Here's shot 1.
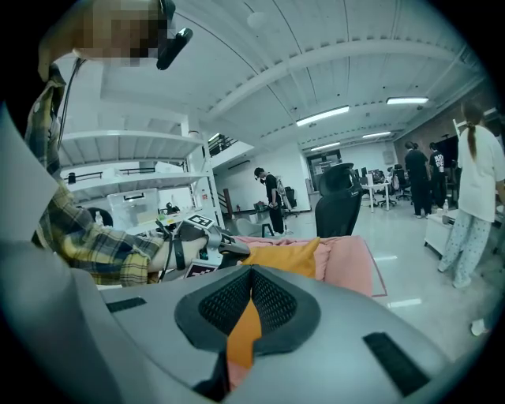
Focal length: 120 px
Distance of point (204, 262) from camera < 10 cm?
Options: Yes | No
No
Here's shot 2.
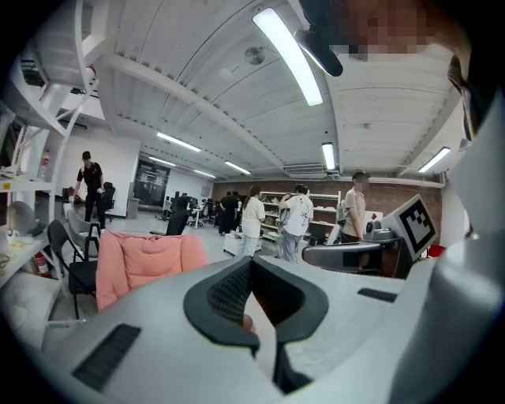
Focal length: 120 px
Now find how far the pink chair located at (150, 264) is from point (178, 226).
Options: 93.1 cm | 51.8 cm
51.8 cm
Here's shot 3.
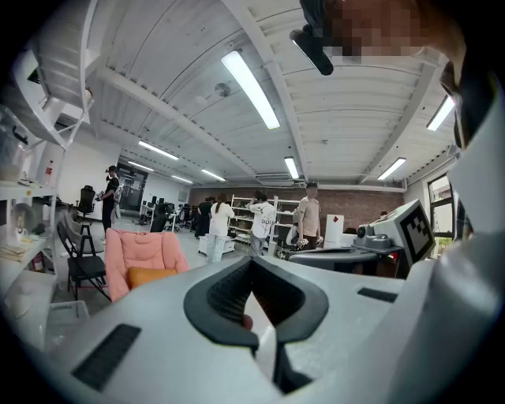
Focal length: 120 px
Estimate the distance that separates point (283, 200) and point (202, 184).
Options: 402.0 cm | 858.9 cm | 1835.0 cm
402.0 cm
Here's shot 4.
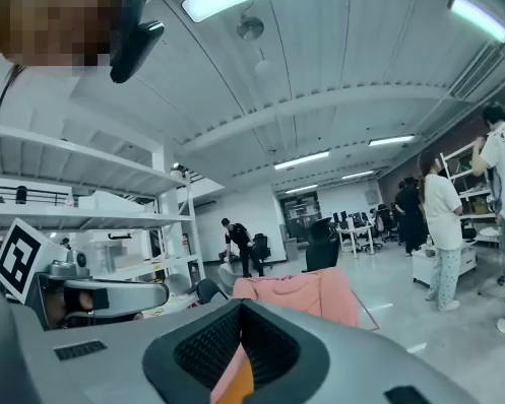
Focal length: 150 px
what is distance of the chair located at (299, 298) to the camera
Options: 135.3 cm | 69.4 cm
69.4 cm
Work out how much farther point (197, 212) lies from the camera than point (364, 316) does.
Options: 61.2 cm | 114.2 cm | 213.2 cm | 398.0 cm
398.0 cm
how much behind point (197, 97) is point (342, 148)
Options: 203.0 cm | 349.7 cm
203.0 cm
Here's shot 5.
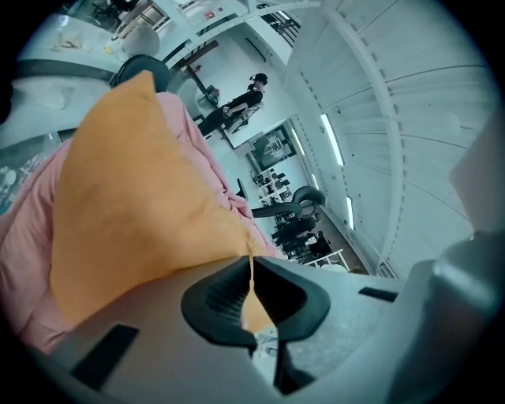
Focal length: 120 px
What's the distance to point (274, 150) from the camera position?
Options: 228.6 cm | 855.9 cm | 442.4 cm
442.4 cm
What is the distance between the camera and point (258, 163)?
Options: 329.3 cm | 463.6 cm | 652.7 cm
463.6 cm
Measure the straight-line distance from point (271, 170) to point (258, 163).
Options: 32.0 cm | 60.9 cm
60.9 cm
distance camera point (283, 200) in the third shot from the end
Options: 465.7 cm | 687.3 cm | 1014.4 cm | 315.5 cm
465.7 cm
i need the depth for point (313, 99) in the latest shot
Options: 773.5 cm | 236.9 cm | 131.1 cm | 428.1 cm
236.9 cm
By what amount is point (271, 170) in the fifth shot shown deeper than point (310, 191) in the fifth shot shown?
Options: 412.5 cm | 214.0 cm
412.5 cm
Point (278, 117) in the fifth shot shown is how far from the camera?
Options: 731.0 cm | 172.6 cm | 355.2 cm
355.2 cm
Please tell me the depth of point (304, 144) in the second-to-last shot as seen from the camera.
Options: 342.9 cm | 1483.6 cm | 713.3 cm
342.9 cm
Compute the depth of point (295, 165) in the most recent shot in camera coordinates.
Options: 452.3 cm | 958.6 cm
452.3 cm
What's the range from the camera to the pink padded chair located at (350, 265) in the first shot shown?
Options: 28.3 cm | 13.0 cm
28.3 cm
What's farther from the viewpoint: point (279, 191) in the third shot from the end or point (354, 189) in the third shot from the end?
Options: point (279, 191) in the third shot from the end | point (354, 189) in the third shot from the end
point (279, 191) in the third shot from the end
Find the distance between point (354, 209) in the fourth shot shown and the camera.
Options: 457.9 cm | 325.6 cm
457.9 cm
